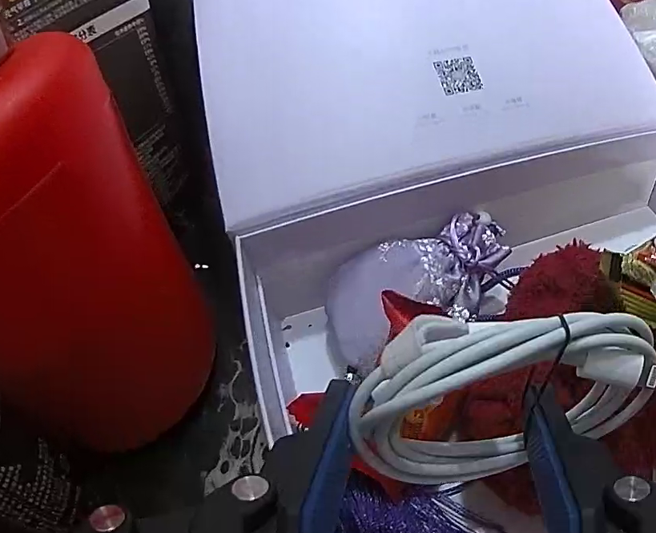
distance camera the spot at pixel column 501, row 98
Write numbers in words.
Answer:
Twenty centimetres
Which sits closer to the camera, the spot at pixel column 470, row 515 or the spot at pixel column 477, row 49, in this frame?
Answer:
The spot at pixel column 470, row 515
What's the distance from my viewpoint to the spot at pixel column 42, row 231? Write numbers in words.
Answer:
Thirteen centimetres
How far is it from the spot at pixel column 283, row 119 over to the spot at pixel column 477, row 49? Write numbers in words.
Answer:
Ten centimetres
